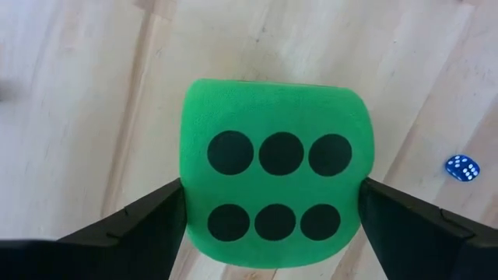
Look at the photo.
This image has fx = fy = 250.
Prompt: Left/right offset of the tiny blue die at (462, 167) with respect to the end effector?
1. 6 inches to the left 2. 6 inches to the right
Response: 2.

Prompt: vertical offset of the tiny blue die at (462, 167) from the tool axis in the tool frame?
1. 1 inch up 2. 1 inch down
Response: 2.

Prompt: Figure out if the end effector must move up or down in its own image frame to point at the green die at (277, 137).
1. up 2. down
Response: 1.

